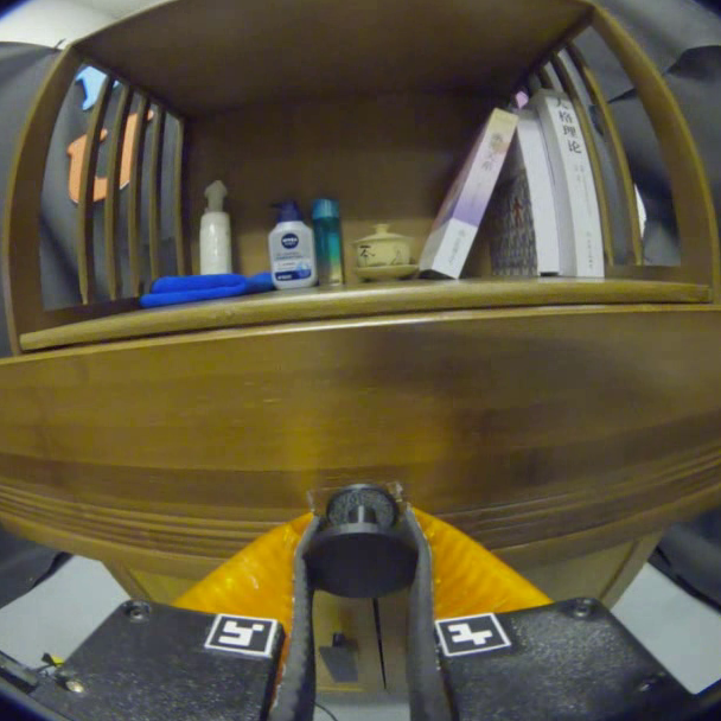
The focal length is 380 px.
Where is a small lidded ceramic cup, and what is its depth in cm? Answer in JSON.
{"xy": [383, 250], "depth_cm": 42.9}
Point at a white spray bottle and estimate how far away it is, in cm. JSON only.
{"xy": [214, 231], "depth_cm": 45.0}
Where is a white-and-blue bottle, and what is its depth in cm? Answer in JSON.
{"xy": [291, 248], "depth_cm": 46.0}
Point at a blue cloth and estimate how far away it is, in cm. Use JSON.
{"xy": [197, 287], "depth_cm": 37.2}
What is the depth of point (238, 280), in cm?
37.3
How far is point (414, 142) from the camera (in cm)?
45.7
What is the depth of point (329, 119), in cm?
44.6
